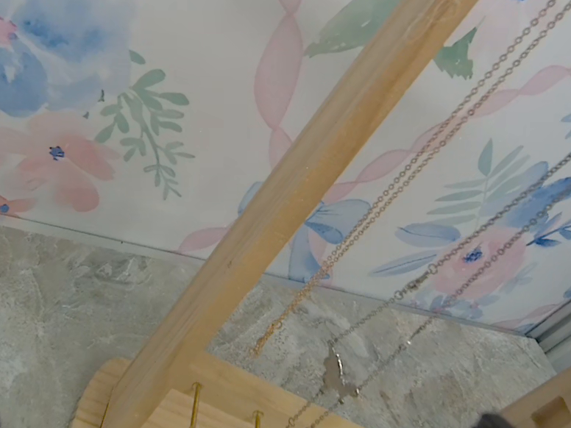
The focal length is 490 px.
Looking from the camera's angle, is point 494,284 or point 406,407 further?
point 494,284

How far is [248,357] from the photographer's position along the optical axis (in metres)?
0.433

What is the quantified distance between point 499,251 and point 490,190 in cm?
11.4

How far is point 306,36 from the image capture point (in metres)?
0.360

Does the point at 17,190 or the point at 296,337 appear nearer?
the point at 17,190

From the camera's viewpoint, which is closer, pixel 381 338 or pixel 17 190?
pixel 17 190

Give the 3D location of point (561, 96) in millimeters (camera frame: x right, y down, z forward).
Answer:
(253, -105, 479)

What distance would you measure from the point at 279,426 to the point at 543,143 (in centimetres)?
38.4

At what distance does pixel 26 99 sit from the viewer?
0.330 meters

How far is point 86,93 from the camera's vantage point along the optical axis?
0.340m

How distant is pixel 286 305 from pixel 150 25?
0.290 meters

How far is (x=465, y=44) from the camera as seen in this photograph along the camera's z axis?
0.407 meters

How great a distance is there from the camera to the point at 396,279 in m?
0.625

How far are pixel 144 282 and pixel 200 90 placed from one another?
0.160m

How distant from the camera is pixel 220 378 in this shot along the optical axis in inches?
11.27

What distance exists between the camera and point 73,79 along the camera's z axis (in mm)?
330

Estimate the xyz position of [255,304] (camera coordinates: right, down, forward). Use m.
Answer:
(-0.031, 0.078, 0.478)
